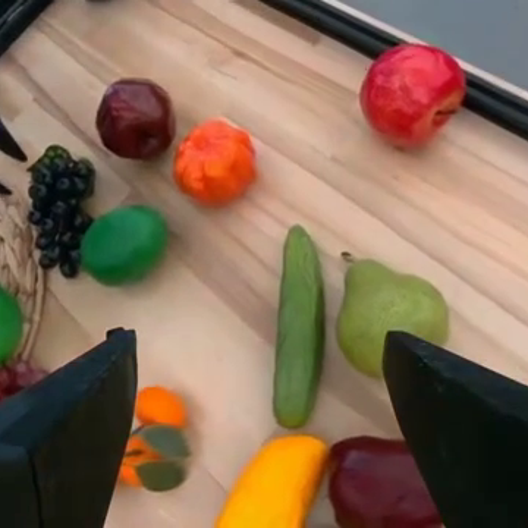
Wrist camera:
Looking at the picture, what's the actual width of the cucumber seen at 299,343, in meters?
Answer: Maybe 0.037 meters.
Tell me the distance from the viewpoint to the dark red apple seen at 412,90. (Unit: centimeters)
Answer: Depth: 36.7 centimeters.
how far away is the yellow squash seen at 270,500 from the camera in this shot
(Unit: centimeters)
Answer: Looks like 32.9 centimeters.
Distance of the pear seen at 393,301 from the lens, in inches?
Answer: 12.9 inches, roughly.
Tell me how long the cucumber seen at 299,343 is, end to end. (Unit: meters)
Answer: It's 0.158 meters long.
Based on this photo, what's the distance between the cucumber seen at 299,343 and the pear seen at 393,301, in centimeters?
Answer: It's about 8.2 centimeters.
